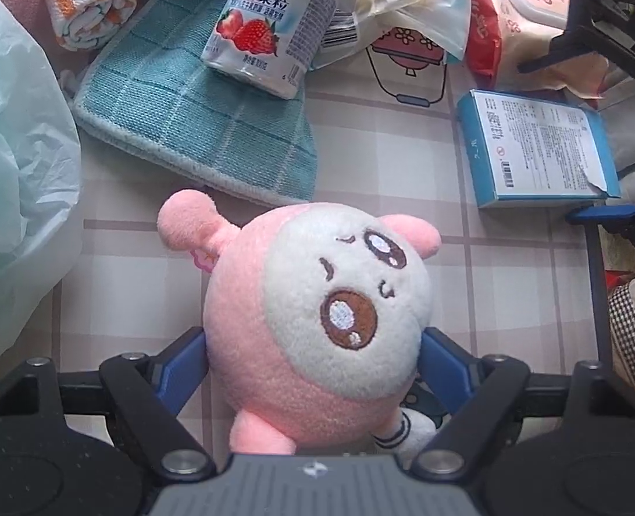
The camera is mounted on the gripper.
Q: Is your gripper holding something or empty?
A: Holding a plush toy
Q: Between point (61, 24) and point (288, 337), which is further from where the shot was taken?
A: point (61, 24)
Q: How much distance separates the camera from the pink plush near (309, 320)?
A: approximately 114 mm
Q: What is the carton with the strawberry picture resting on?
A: A teal checked cloth
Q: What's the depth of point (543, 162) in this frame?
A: approximately 249 mm
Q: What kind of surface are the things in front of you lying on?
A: They are on a surface with a pale plaid-patterned covering.
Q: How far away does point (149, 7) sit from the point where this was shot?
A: approximately 199 mm
